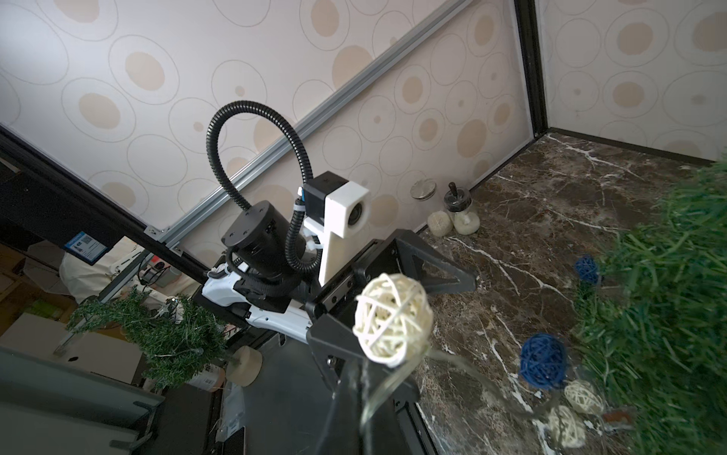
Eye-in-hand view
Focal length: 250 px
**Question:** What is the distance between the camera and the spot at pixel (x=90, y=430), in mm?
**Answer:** about 1883 mm

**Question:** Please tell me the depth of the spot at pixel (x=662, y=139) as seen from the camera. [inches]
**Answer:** about 22.1 in

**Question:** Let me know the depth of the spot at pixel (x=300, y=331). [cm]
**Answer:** about 47.7 cm

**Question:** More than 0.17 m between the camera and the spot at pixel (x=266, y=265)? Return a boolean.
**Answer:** true

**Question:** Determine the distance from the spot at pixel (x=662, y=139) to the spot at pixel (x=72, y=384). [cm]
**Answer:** about 330.8 cm

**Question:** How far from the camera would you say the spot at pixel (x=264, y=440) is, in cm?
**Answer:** about 61.6 cm

